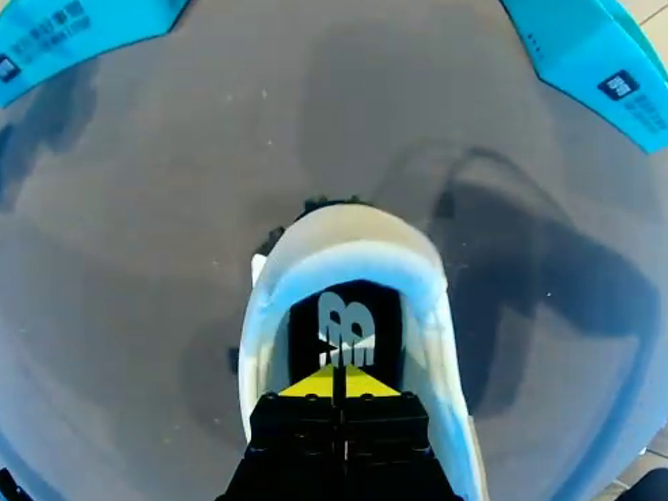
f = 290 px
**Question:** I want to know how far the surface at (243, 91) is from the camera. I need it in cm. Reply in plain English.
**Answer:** The camera depth at the surface at (243, 91) is 18.8 cm.

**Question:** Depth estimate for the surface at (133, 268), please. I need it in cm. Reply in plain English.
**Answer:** In this image, the depth of the surface at (133, 268) is roughly 16.7 cm.

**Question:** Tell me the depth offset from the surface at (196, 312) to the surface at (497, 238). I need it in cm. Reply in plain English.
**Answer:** The offset in depth of the surface at (497, 238) relative to the surface at (196, 312) is 2.7 cm.

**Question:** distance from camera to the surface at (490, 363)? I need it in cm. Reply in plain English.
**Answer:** Along the camera's viewing axis, the surface at (490, 363) is 18.7 cm out.

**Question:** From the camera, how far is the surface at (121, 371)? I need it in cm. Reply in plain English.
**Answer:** The surface at (121, 371) lies at roughly 15.8 cm from the camera.

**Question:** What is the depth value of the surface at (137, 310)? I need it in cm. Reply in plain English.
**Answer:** Seen from the camera, the surface at (137, 310) lies at a depth of 16.5 cm.

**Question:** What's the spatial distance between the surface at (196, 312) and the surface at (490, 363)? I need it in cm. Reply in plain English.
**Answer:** The surface at (196, 312) and the surface at (490, 363) sit about 21.9 cm from each other.

